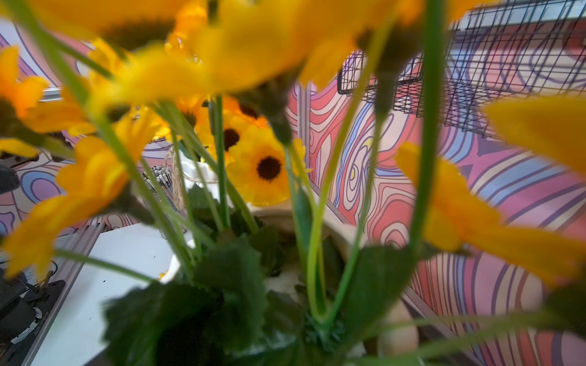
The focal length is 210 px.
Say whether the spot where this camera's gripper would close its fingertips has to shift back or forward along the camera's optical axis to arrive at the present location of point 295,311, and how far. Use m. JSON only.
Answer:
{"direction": "back", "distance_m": 0.021}

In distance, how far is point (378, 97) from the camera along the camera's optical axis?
6.1cm

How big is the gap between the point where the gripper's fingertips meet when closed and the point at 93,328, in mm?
542

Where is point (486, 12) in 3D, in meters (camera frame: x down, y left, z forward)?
(-0.185, -0.240, 0.241)

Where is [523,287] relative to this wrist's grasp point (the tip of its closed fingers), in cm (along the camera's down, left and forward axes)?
(8.9, -34.3, 19.7)

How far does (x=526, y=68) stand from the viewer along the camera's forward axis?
0.248m

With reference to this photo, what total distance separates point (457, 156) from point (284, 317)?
403 mm

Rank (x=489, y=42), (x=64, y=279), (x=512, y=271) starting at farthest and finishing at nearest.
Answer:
(x=64, y=279)
(x=512, y=271)
(x=489, y=42)

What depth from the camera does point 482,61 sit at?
285 millimetres

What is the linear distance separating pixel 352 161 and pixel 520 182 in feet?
1.134

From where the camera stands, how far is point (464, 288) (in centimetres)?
36.6

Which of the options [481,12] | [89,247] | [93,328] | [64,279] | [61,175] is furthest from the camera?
[89,247]

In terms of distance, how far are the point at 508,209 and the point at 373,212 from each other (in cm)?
27.4

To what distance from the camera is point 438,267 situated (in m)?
0.405

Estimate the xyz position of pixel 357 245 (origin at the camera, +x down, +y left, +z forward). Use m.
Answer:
(0.022, -0.027, 0.076)

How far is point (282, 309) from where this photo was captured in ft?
0.239

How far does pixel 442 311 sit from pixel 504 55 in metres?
0.421

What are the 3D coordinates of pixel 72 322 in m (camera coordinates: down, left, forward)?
(0.270, 0.434, 0.422)

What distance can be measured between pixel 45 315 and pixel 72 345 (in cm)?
11.2

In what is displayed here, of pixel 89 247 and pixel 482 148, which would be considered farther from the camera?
pixel 89 247

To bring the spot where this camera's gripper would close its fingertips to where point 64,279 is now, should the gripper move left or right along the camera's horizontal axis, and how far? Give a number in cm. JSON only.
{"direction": "left", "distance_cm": 54.0}

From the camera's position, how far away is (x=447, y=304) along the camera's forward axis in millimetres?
400

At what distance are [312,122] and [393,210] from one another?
1.357 feet

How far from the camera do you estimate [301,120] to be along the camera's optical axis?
77.1 cm

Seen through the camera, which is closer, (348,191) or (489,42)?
(489,42)

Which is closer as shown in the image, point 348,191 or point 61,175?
point 61,175

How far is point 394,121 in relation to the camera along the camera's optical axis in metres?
0.438
